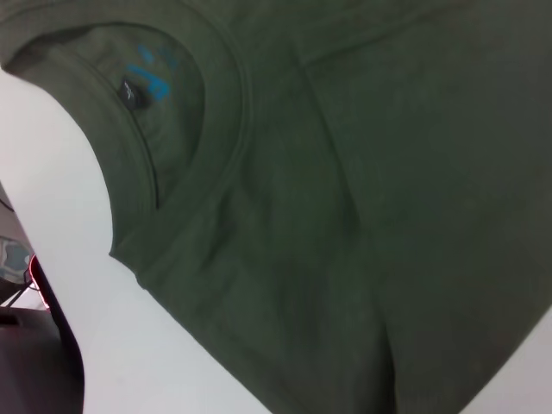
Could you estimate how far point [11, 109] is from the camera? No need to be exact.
~31cm
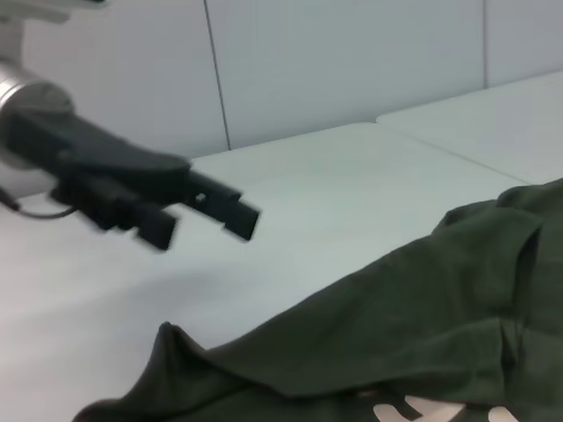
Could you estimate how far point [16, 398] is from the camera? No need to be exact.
~47cm
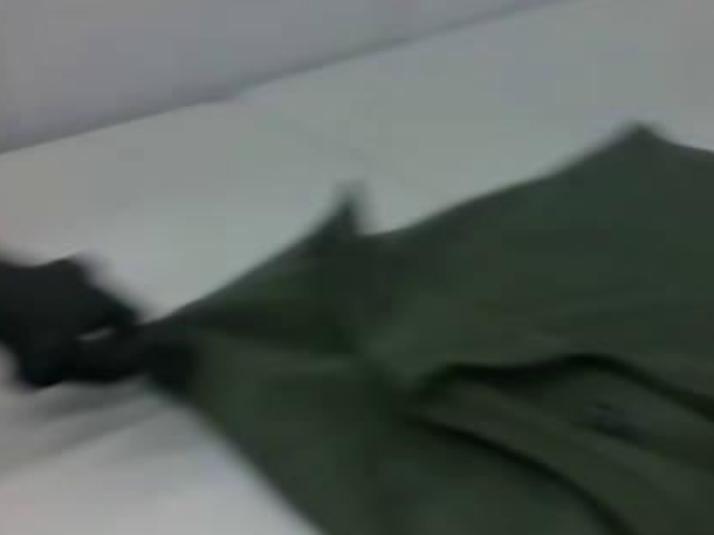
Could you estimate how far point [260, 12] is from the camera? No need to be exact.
~96cm
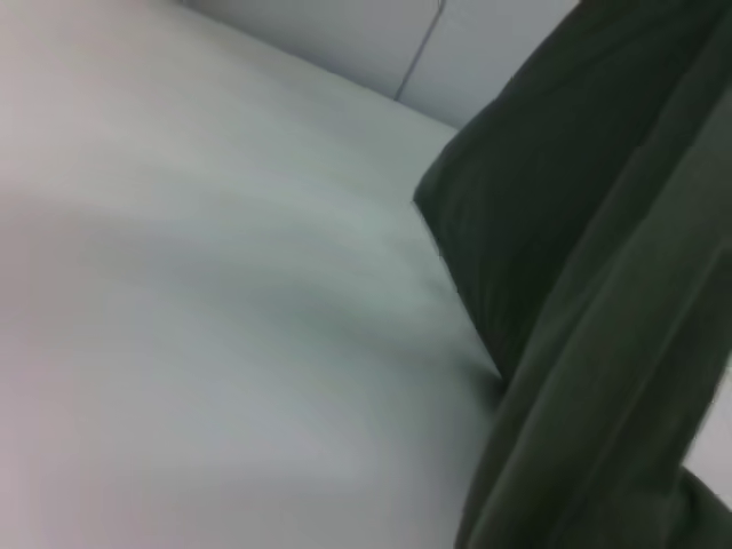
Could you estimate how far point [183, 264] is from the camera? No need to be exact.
~30cm
